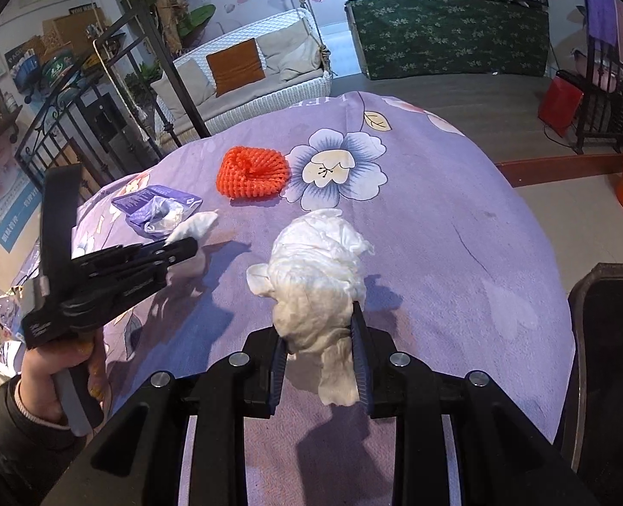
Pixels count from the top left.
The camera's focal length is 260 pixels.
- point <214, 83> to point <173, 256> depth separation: 52 inches
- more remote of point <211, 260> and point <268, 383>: point <211, 260>
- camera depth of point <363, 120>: 12 inches
